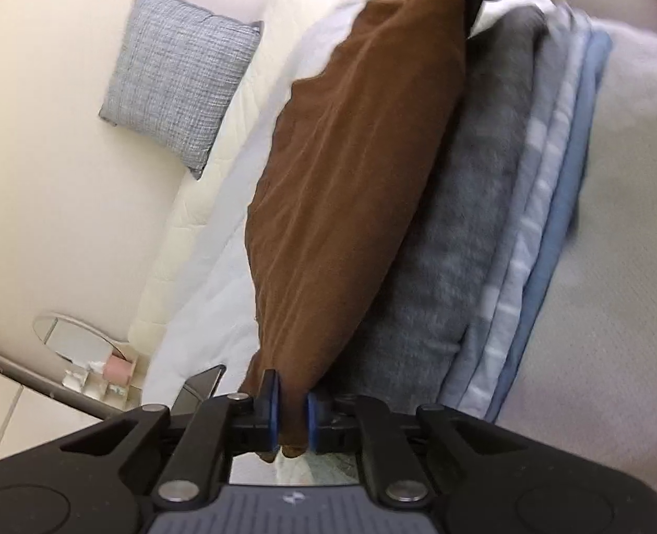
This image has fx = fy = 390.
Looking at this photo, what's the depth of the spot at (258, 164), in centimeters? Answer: roughly 66.3 cm
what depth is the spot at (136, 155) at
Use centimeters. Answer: roughly 105.3 cm
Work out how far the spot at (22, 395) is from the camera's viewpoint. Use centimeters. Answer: roughly 164.4 cm
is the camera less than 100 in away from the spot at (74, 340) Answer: yes
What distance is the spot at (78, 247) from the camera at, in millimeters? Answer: roughly 1265 mm
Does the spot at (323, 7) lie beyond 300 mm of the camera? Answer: yes
